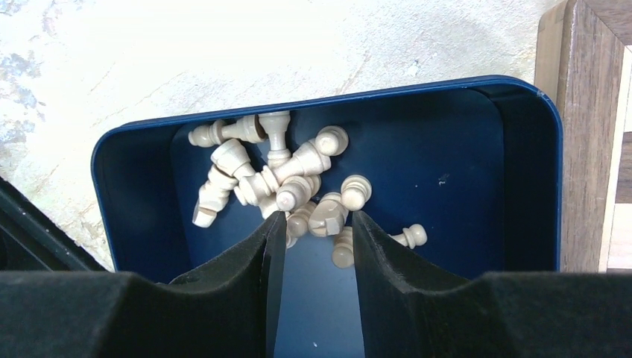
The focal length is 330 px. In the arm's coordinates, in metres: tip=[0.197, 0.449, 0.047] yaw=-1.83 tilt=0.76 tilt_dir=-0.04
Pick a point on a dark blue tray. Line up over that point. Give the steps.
Dark blue tray: at (454, 149)
Spot straight below the gripper: (318, 217)
Gap right in the picture ≈ 0.064 m
Gap up in the picture ≈ 0.031 m
Picture right, in the arm's axes = (cos(yaw), sin(yaw)) = (cos(-1.83), sin(-1.83)) = (-0.256, -0.967)
Picture up, in the arm's axes = (-sin(yaw), cos(yaw)) = (0.967, -0.256)
Move = gap right × picture right + gap up × picture up = 0.064 × (-0.256, -0.967) + 0.031 × (0.967, -0.256) = (0.014, -0.070) m
Goal = tip + move = (0.197, 0.449) + (0.014, -0.070) = (0.211, 0.379) m
Distance to move = √(0.014² + (-0.070)²) = 0.071 m
Lined up to begin with (within 0.02 m)? 0.071 ≥ 0.02, so no
